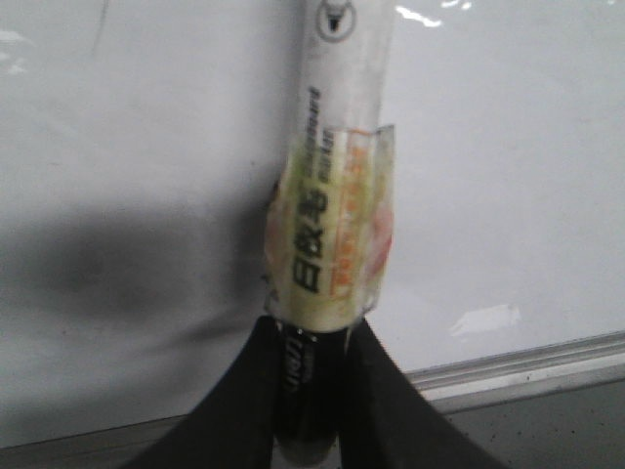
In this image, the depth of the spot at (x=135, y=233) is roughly 12.7 centimetres.
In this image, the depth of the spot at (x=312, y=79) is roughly 8.6 centimetres.
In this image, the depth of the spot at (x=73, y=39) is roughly 10.5 centimetres.
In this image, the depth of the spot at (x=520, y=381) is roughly 17.0 centimetres.
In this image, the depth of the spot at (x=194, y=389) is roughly 15.6 centimetres.
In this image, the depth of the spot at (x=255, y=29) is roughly 10.8 centimetres.
